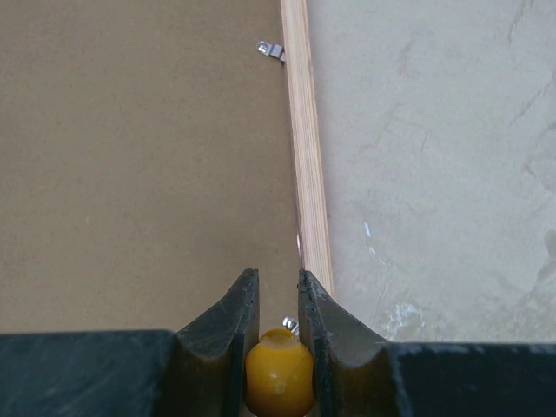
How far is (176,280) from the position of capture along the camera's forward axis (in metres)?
0.218

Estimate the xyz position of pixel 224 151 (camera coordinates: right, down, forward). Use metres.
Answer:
(-0.032, -0.034, 0.226)

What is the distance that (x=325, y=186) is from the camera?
0.238 m

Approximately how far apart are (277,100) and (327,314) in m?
0.165

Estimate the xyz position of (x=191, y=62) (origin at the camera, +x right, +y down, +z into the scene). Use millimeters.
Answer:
(-52, -89, 230)

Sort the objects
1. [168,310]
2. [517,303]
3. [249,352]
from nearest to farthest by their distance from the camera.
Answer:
[249,352], [168,310], [517,303]

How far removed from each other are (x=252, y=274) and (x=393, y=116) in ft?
0.533

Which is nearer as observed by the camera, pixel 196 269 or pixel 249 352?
pixel 249 352

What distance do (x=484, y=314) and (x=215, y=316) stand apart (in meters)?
0.210

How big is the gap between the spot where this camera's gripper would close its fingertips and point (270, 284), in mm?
75

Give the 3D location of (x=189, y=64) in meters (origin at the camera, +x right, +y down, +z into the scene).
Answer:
(-0.053, -0.087, 0.230)

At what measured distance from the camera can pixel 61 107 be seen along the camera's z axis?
0.729 feet

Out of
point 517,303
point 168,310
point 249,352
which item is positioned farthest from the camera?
point 517,303

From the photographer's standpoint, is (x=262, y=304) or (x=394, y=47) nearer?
(x=262, y=304)

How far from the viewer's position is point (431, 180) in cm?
24.2

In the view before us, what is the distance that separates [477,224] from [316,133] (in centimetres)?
12.1

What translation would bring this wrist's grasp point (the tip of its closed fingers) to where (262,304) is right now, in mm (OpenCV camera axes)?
(-10, 28, 72)

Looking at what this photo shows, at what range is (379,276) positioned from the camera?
235 millimetres

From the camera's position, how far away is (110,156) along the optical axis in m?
0.221

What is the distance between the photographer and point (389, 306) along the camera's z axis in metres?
0.234

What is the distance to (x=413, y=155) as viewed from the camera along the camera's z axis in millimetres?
243

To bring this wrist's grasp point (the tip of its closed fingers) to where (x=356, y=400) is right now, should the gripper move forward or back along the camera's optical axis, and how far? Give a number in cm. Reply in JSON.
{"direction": "back", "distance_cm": 10.2}

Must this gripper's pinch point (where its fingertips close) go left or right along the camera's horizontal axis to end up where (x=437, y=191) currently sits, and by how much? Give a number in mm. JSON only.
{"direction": "right", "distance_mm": 102}

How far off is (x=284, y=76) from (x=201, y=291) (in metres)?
0.139

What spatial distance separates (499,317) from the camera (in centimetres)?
23.7

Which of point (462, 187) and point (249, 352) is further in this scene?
point (462, 187)

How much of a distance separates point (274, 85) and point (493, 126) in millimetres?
148
